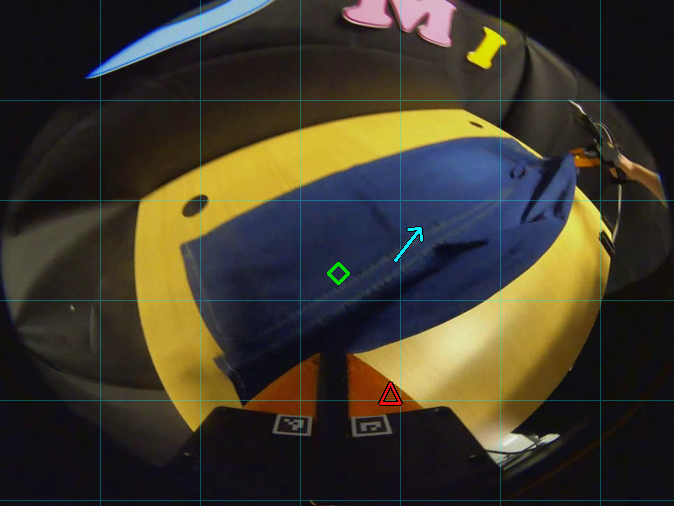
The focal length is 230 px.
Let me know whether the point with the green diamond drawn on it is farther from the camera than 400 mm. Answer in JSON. {"result": false}
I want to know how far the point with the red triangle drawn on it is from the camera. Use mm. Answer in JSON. {"result_mm": 87}
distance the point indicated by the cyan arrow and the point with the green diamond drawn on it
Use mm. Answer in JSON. {"result_mm": 118}
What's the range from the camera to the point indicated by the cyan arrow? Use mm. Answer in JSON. {"result_mm": 257}
